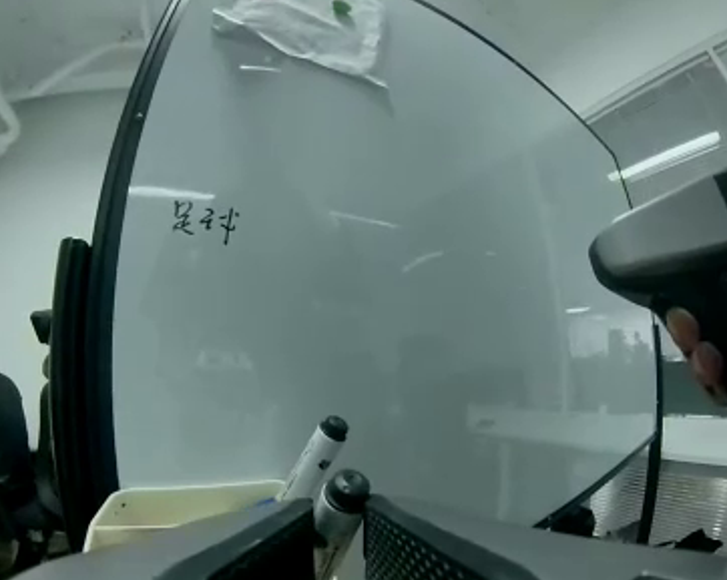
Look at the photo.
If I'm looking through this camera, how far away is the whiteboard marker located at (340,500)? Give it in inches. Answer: roughly 3.5 inches
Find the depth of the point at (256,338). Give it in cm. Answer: roughly 20.4 centimeters
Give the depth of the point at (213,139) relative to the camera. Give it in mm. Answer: roughly 226 millimeters
